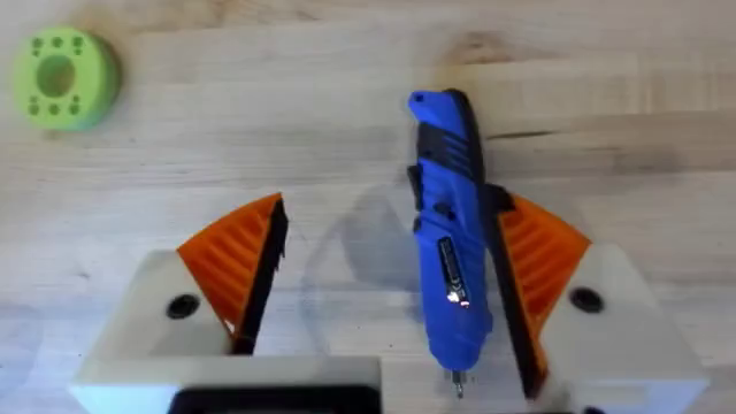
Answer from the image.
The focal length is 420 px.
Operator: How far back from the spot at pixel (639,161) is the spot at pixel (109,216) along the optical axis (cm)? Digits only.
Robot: 5.6
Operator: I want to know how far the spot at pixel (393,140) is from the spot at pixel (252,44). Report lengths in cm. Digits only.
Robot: 15.1
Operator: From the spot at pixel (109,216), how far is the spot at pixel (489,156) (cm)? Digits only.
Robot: 33.1
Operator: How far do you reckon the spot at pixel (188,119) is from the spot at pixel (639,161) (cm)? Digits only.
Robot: 36.9
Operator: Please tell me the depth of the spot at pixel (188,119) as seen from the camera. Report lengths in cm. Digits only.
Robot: 36.8
